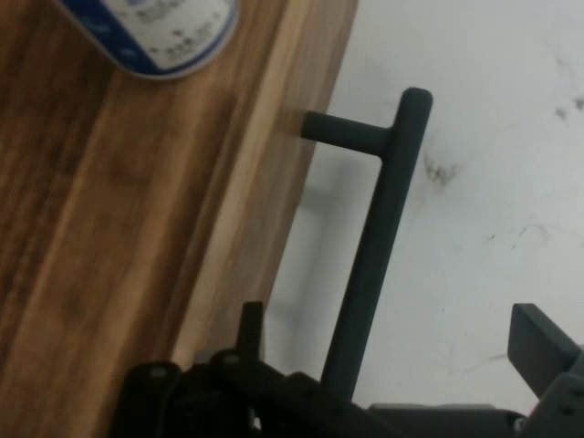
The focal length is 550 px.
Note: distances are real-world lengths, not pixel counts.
(1) Between pixel (487, 286) and pixel (329, 21), what's the distance?
Solution: 0.163 metres.
(2) Between pixel (444, 31) and pixel (308, 157), what's the distance?
Solution: 0.116 metres.
(3) Between pixel (384, 386) and pixel (543, 216), what's the distance?
Solution: 0.127 metres.
(4) How do pixel (329, 21) and pixel (278, 277) compare, which is closer to the camera?
Solution: Pixel (329, 21).
(5) Can you tell how far pixel (487, 286) is from the camera?
Solution: 0.302 metres.
(6) From the viewpoint of this shot, is pixel (384, 386) under 0.2 metres away? (Y/N)
Solution: N.
(7) How much distance separates the camera from pixel (444, 31)?
Solution: 0.333 metres.
(8) What distance separates pixel (543, 216) from the camera?
Solution: 0.305 metres.
